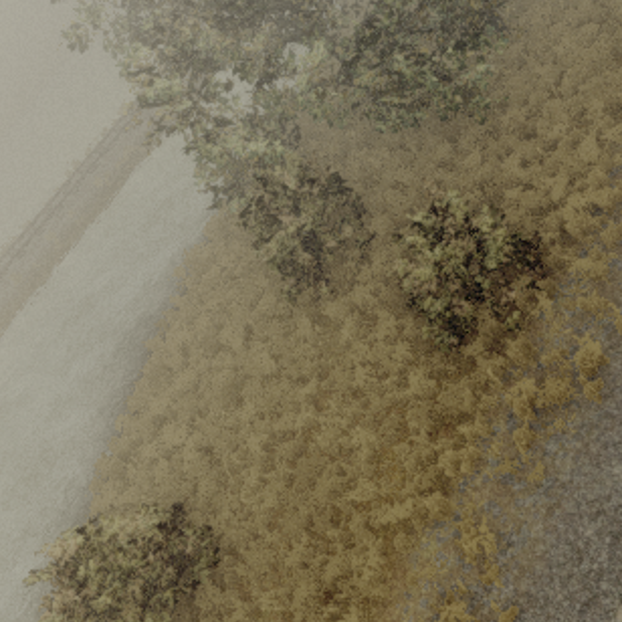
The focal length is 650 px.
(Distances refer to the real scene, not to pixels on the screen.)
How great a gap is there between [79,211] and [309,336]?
65.4 feet

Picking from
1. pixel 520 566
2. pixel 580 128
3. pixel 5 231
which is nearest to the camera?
pixel 520 566

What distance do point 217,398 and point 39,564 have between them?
6775 millimetres

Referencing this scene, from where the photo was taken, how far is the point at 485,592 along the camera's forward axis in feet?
32.1

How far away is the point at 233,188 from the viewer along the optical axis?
19.2 m

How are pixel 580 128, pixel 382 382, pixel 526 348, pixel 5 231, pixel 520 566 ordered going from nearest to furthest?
pixel 520 566 → pixel 526 348 → pixel 382 382 → pixel 580 128 → pixel 5 231

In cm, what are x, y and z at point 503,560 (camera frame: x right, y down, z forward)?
(292, 376, 990)

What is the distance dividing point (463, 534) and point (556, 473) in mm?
1741

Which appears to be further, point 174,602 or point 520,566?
point 174,602

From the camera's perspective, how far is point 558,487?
1004 centimetres

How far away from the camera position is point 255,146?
48.0ft

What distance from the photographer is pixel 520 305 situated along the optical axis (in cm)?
1231

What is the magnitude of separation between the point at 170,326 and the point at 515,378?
1148 centimetres

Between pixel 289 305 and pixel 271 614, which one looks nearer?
pixel 271 614

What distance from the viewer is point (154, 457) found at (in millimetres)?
16483

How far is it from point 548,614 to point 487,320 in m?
5.34

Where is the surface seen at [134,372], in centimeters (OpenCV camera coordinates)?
(-546, 187, 2011)

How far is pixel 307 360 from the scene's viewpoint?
15093 mm

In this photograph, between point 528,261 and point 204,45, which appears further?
point 204,45

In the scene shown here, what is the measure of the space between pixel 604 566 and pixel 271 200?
1002 centimetres

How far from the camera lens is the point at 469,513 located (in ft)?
35.0
